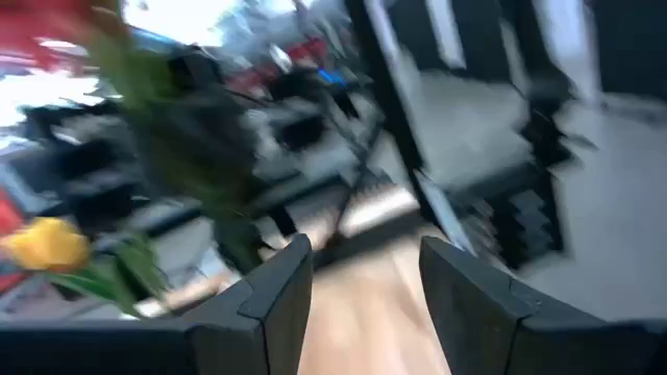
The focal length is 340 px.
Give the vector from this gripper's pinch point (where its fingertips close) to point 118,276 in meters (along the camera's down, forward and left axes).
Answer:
(0.075, 0.257, 0.249)

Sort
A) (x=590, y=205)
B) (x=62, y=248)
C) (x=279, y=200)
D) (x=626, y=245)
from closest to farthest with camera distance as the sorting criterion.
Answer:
(x=62, y=248), (x=279, y=200), (x=626, y=245), (x=590, y=205)

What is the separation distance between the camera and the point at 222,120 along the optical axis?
21.7 centimetres

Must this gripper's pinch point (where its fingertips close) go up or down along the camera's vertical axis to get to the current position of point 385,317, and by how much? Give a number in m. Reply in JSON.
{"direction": "down", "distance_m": 0.163}

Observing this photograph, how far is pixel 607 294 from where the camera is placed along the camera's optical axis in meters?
1.288

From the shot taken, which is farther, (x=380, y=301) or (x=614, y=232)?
(x=614, y=232)

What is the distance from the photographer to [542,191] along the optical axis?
0.622m

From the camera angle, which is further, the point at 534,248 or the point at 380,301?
the point at 534,248

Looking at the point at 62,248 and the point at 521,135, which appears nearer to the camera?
the point at 62,248

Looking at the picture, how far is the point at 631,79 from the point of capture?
2.302m

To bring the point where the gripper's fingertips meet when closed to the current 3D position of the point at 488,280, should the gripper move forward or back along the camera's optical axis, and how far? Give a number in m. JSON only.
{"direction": "back", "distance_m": 0.036}

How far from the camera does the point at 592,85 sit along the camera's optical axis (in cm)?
264.5

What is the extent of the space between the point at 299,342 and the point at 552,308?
59mm

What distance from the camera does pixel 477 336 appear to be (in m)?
0.071

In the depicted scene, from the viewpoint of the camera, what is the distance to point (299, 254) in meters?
0.090

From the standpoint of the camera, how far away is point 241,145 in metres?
0.226

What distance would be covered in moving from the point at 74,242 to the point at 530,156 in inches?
28.14

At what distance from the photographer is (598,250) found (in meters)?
1.471

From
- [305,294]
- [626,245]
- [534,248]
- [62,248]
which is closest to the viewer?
[305,294]

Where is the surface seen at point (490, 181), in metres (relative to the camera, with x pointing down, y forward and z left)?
(-0.017, 0.645, -0.295)

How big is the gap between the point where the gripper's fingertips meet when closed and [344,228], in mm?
612

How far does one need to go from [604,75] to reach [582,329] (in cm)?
323.0

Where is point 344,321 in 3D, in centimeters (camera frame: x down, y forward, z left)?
(19.8, 50.9, -1.2)

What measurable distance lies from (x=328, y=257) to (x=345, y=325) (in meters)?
0.165

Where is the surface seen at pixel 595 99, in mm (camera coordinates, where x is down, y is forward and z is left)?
(-724, 2649, -2057)

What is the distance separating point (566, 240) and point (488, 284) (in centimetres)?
72.8

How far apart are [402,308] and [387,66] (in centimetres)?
36.4
